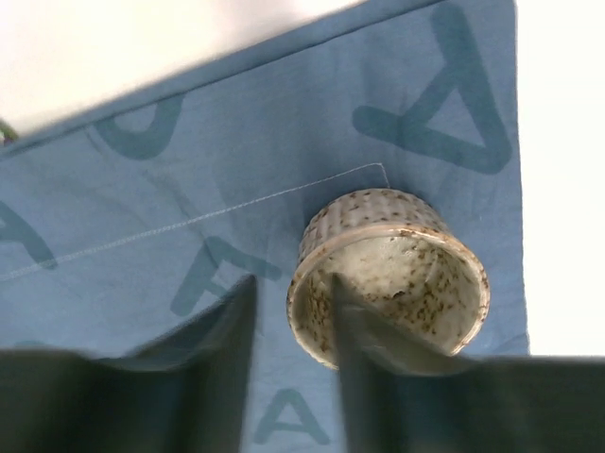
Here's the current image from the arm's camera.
If the gripper's lateral error is its position minus the speckled cup at (431, 261)'s, with rightward positive in the camera view, is that error positive or negative?
A: positive B: negative
B
To line up the gripper with the speckled cup at (431, 261), which way, left or right, should the gripper be moved in the camera's view?
A: left B: right
B
